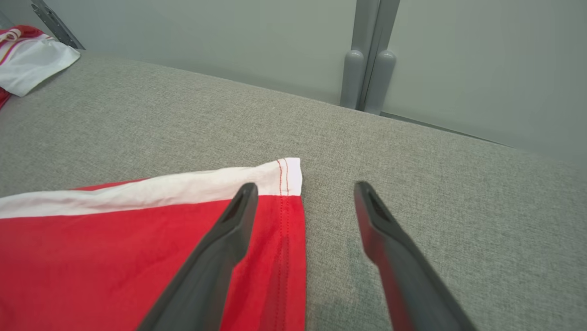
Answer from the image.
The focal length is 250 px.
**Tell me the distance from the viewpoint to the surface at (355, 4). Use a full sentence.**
The camera is separated from the surface at (355, 4) by 0.427 m.

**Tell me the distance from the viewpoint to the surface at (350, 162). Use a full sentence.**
The camera is separated from the surface at (350, 162) by 0.200 m.

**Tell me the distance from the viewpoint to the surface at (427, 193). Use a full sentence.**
The camera is separated from the surface at (427, 193) by 0.178 m.

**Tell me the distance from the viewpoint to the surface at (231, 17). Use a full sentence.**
The camera is separated from the surface at (231, 17) by 0.527 m.

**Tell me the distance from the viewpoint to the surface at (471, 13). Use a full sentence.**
The camera is separated from the surface at (471, 13) by 0.375 m.

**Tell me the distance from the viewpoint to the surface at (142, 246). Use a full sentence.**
The camera is separated from the surface at (142, 246) by 0.159 m.

